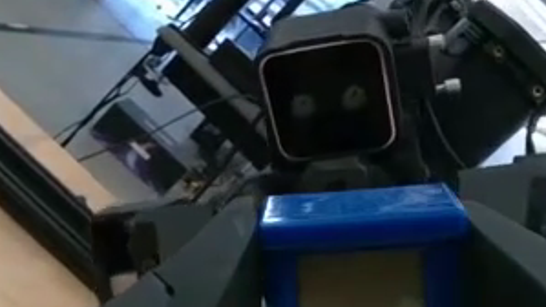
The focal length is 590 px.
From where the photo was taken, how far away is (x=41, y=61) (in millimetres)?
3546

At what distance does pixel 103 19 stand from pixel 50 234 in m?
5.22

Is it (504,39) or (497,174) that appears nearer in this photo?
(497,174)

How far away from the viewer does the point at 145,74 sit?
1051mm

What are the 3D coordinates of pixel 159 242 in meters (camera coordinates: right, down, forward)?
(-0.035, 0.028, 0.190)

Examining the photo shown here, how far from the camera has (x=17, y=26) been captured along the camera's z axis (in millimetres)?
3722

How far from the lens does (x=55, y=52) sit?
3.89 metres

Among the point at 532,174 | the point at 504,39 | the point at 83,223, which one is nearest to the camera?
the point at 532,174

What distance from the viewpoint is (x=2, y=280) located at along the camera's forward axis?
1.468ft

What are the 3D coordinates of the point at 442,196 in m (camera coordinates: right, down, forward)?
(0.028, 0.007, 0.098)

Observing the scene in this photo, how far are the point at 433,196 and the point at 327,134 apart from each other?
111mm

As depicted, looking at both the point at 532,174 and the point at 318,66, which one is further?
the point at 318,66

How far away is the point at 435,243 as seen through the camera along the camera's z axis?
0.303 ft

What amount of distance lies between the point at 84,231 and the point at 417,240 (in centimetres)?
50.2

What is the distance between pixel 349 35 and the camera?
19.4cm

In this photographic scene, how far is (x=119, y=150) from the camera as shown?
3101 millimetres

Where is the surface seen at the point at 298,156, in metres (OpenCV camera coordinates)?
(0.009, 0.001, 0.211)

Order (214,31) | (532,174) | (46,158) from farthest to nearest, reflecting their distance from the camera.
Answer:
1. (214,31)
2. (46,158)
3. (532,174)

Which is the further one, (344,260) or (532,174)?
(532,174)

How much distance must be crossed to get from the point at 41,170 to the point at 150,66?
493mm

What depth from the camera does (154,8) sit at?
505.4cm

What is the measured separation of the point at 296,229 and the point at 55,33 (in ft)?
14.58

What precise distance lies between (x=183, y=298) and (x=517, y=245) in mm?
47
